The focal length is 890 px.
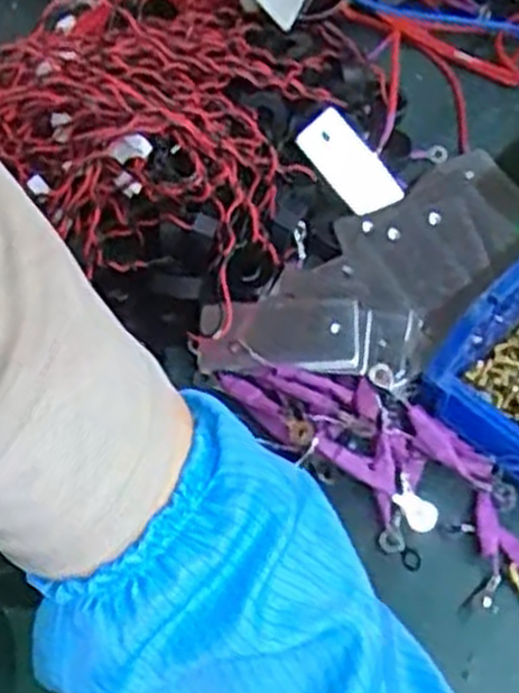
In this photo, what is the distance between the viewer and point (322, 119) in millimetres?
586

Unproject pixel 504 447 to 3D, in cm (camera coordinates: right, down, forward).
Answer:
(13.0, 5.4, 47.0)

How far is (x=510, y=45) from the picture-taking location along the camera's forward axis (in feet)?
2.24

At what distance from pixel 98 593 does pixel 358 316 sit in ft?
0.85

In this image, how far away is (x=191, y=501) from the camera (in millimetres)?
294

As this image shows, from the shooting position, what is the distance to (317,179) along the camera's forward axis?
22.55 inches

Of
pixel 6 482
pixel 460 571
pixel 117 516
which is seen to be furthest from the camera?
pixel 460 571

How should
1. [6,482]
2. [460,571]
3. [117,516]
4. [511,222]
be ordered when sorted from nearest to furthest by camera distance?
[6,482], [117,516], [460,571], [511,222]

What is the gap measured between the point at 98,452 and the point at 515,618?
0.27 meters

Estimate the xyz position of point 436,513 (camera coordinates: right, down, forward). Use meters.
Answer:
(0.095, 0.089, 0.476)

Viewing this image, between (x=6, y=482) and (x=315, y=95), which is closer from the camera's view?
(x=6, y=482)

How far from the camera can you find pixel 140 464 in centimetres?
29.2

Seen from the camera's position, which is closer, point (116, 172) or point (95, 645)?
point (95, 645)

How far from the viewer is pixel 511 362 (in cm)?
51.5

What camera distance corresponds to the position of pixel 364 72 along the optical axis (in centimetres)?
64.5

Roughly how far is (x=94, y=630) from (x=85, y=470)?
0.200 feet

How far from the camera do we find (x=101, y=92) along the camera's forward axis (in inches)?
19.63

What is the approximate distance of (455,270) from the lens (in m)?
0.54

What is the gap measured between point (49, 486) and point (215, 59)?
1.230 feet

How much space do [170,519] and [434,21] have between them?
21.48 inches

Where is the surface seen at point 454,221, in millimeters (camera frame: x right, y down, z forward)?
(122, -78, 560)

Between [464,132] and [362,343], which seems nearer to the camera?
[362,343]

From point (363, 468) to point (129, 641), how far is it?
20.9 cm
